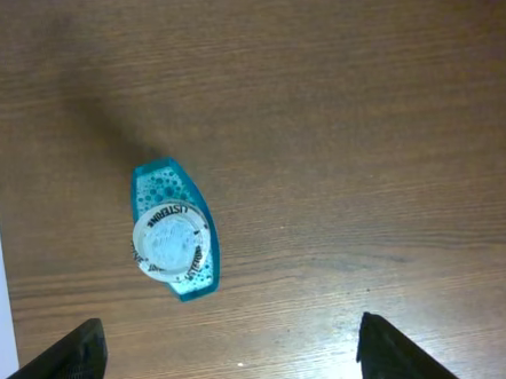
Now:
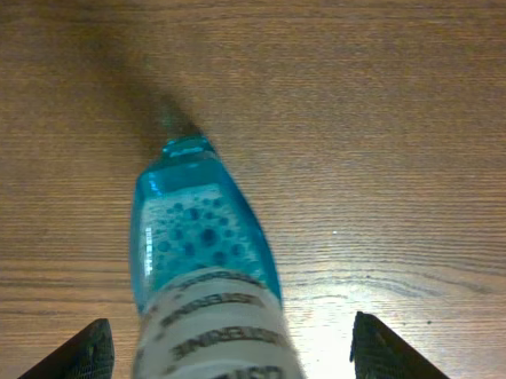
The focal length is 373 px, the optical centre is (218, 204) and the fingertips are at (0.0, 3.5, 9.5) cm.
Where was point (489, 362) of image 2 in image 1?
[423, 318]
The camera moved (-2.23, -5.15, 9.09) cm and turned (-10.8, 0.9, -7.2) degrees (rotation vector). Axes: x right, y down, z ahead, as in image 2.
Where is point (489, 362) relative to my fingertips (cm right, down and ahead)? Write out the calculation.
Match in image 1: (423, 318)
Lens distortion: small
Without the rotation = (423, 318) rotated by (10.8, -0.9, 7.2) degrees = (396, 267)
Disparity in y = 267 - 362 = -95 px
Pixels from centre = 267 - 204 = 63 px
Depth = (focal length * move down - pixels from centre * move ahead) / disparity = (373 * (-5.15) - 63 * 9.09) / (-95) = (-1920.95 - 572.67) / (-95) = -2493.62 / (-95) = 26.2 cm
Right of the camera ≈ 19.3 cm
Down from the camera ≈ 11.3 cm
Offset = (right, down, depth) - fingertips = (19.3, 11.3, 26.2) - (0.0, 3.5, 9.5) = (19.3, 7.8, 16.7) cm
Would the fingertips close on that exact spot? no
